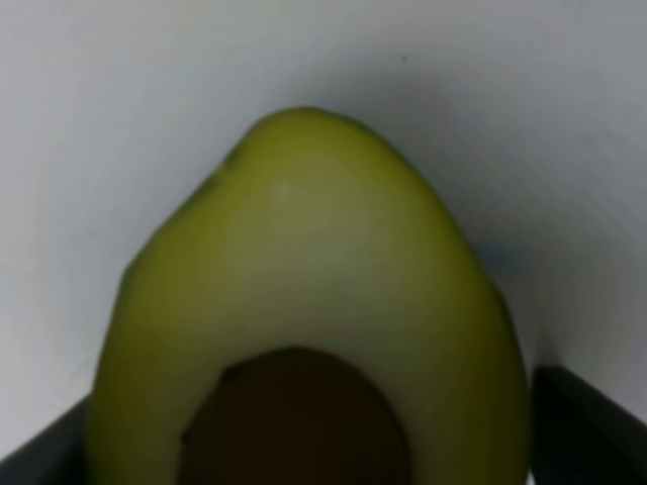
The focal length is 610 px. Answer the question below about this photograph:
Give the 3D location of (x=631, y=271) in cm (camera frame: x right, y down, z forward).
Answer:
(6.4, 0.5, 12.7)

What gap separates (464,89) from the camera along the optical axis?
0.388 feet

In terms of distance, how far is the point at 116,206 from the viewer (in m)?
0.129

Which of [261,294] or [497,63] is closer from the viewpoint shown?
[261,294]

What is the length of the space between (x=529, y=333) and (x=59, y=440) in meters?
0.094

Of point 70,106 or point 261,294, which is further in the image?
point 70,106

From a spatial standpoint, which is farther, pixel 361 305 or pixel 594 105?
pixel 594 105

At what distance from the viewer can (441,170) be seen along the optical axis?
12.3cm

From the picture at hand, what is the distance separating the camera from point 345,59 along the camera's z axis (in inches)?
4.63

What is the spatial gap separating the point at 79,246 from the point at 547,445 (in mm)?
101

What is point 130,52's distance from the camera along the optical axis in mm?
119

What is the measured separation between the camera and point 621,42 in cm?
11.4

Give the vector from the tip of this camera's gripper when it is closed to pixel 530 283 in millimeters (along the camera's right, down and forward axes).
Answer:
(39, -23, 9)

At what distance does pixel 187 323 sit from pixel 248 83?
0.057 m

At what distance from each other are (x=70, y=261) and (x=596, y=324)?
114 millimetres

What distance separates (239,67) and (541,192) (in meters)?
0.065

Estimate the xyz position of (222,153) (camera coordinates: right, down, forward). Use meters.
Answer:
(-0.020, -0.019, 0.124)

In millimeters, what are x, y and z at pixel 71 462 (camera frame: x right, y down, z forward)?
(-35, 30, 87)

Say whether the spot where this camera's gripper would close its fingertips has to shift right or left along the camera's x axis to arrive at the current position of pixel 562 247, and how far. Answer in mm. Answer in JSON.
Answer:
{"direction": "right", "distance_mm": 45}

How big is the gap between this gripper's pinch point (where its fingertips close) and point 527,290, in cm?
4.5

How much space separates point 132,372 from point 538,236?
3.31 inches

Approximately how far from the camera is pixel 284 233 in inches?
3.22

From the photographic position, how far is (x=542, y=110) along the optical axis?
0.389 ft

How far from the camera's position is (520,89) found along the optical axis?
11.8 centimetres
